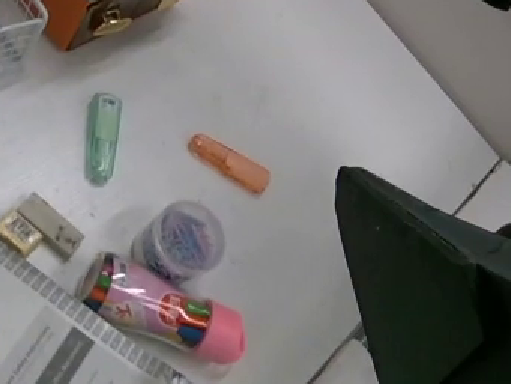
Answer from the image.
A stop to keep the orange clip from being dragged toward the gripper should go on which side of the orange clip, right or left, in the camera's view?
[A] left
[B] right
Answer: A
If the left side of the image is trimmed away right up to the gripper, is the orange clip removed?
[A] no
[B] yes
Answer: A
